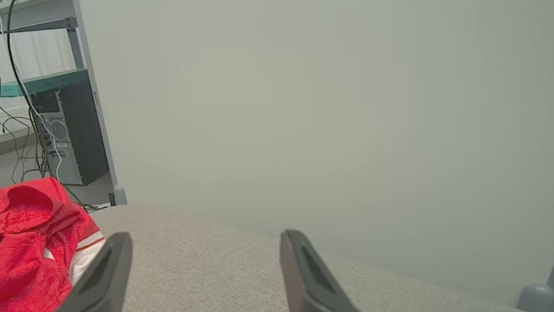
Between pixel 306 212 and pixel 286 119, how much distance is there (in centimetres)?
18.9

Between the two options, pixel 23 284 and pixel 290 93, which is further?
pixel 290 93

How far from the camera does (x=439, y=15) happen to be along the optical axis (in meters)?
0.572

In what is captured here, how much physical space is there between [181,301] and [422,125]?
1.484 ft

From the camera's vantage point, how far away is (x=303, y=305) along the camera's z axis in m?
0.082

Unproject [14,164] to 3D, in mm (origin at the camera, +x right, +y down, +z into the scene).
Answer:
(-1658, 34, 2086)

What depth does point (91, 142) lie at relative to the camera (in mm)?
1689

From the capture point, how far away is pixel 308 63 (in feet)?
2.204

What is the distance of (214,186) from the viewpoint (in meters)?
0.846

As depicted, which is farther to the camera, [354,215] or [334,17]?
[354,215]

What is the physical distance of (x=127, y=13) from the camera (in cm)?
81.2

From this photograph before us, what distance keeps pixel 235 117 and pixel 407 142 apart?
1.050 feet

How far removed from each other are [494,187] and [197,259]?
44.6cm

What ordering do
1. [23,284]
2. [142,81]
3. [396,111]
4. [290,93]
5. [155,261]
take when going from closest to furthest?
[23,284], [155,261], [396,111], [290,93], [142,81]

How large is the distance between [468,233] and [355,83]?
29.5 cm

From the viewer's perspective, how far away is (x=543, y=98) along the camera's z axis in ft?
1.791

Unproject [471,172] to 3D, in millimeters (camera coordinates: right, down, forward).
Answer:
(280, 28, 605)

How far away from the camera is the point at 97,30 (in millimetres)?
872

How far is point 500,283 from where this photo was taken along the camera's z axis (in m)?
0.630

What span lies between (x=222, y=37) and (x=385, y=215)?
0.441m

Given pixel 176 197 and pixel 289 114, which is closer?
pixel 289 114

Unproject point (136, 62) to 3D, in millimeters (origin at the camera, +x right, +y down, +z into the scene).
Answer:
(-325, -218, 845)

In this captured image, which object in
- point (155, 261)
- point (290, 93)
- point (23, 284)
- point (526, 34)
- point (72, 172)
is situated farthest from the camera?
point (72, 172)
